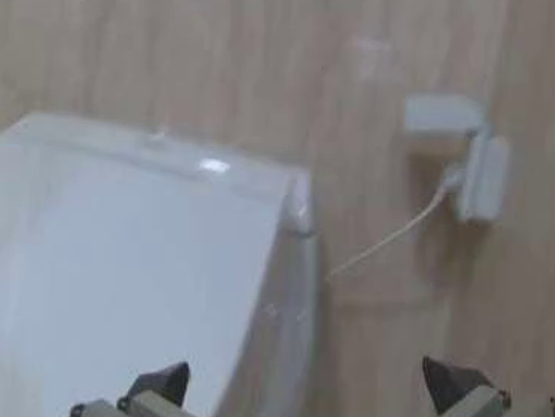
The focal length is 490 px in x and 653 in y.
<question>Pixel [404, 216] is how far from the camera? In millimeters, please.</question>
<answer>778 mm</answer>
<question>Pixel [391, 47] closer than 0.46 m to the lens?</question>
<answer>no</answer>
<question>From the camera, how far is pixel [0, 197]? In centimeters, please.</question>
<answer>51.4 cm</answer>
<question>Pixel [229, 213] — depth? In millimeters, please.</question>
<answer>513 mm</answer>
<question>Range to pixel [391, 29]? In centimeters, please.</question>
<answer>77.5 cm</answer>
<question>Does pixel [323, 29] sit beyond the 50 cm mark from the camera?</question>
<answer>yes</answer>
